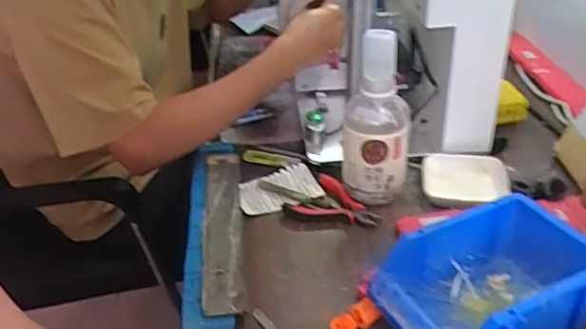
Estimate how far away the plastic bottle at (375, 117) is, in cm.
63.5
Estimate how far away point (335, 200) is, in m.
0.67
